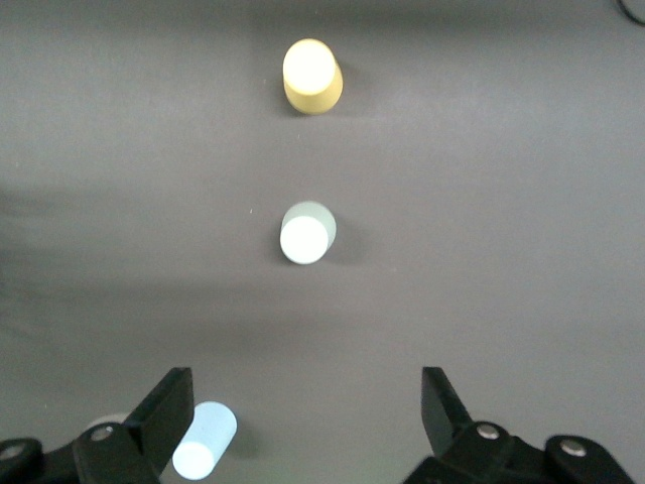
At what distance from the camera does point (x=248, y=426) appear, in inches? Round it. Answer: 24in.
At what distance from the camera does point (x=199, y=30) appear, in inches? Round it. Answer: 20in.
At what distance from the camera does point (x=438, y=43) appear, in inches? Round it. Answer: 19in.
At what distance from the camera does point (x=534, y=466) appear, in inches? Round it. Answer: 4in.
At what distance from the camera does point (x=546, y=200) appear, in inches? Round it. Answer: 21in.
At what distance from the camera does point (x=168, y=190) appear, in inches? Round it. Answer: 21in.
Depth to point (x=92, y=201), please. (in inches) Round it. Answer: 21in.
